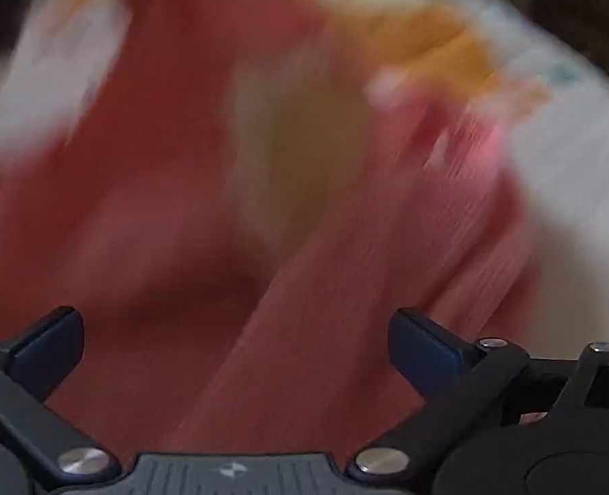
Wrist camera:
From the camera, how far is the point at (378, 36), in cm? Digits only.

47

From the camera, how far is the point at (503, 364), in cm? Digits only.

9

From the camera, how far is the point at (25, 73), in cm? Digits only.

37

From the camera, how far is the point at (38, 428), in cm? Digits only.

6

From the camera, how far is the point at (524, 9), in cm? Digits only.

126

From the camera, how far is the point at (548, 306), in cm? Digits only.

27

